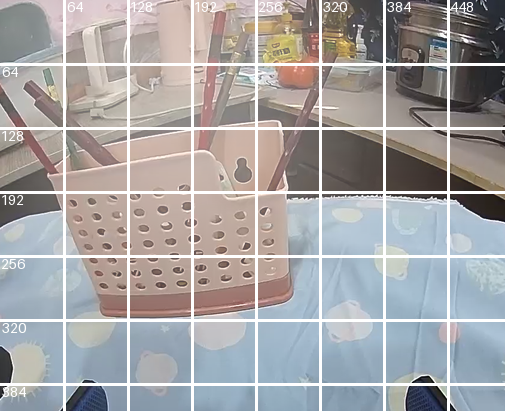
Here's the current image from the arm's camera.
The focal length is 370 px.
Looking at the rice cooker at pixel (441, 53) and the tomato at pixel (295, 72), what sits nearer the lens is the rice cooker.
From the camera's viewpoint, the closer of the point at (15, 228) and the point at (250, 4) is the point at (15, 228).
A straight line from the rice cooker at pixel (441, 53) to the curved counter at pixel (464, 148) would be 31.9 centimeters long.
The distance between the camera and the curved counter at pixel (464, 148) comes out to 58.5 centimeters.
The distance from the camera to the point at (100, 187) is 26.6 centimeters.
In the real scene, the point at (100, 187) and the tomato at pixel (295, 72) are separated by 77.6 centimeters, point to point.
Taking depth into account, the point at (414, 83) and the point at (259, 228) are 75.3 centimeters apart.
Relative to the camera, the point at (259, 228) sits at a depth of 29.0 centimeters.
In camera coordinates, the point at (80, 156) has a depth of 31.4 centimeters.
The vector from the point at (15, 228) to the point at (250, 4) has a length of 105.4 centimeters.
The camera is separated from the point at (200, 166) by 26.0 centimeters.
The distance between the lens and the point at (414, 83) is 83.8 centimeters.
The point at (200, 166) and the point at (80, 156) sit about 13.4 centimeters from each other.
